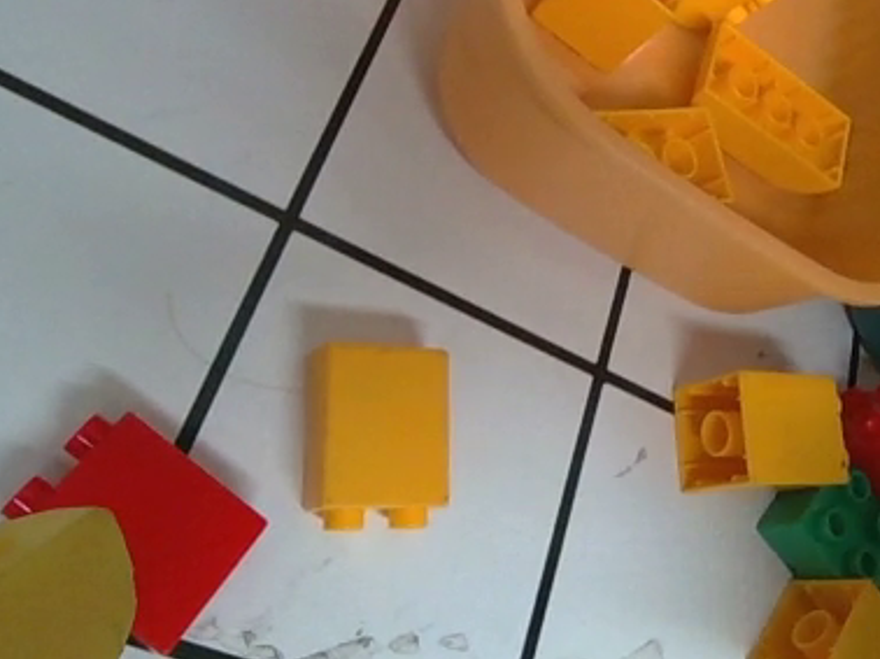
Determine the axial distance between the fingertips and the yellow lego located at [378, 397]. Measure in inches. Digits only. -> 4.3
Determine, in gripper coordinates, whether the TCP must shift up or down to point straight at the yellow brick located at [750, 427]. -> down
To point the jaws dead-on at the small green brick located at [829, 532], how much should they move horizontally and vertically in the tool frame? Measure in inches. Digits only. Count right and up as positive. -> [+2.9, -5.1]
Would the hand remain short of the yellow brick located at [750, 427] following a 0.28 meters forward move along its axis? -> no
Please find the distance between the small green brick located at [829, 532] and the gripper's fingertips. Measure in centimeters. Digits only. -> 20.0
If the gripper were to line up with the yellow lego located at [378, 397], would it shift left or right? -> left
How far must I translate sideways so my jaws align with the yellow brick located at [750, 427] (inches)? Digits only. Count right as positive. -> +1.9
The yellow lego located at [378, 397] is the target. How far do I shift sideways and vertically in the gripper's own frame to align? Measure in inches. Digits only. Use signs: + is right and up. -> [-1.9, -2.5]
